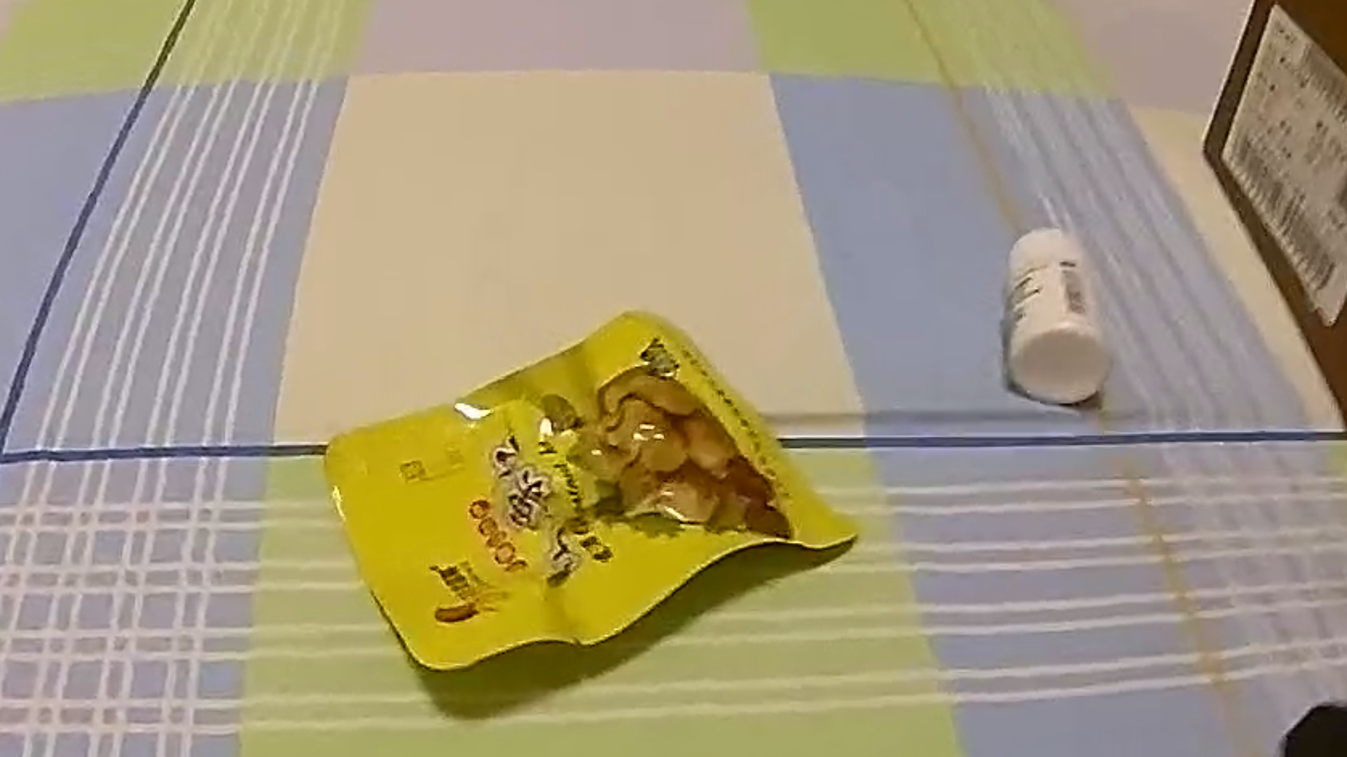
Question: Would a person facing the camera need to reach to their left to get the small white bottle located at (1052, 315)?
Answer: yes

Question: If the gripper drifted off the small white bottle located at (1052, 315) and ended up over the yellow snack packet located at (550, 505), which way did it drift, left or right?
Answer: left

